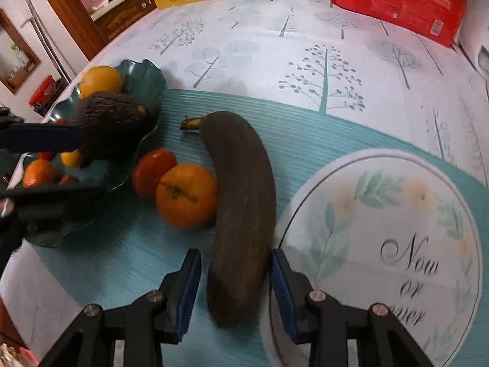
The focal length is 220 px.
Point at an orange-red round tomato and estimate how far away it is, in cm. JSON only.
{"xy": [156, 163], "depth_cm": 13.5}
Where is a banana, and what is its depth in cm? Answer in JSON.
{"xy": [243, 167], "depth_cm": 12.0}
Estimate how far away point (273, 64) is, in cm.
19.4
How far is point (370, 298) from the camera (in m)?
0.106
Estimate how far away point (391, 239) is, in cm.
11.6
